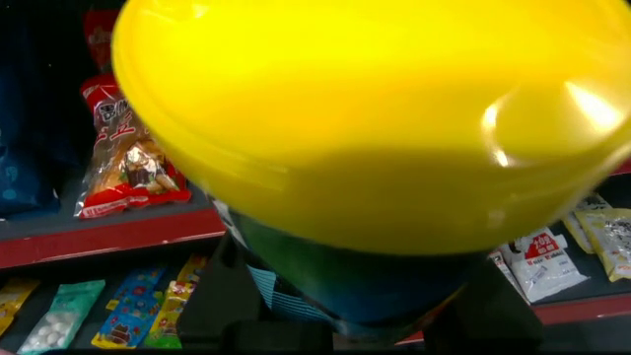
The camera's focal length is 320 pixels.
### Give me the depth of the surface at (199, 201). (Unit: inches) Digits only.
18

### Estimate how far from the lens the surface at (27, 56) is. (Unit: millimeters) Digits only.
589

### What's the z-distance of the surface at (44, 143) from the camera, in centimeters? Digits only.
61

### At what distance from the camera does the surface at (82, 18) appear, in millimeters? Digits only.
578

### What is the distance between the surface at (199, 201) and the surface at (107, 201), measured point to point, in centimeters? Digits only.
16

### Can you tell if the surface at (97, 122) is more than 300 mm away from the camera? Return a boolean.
True

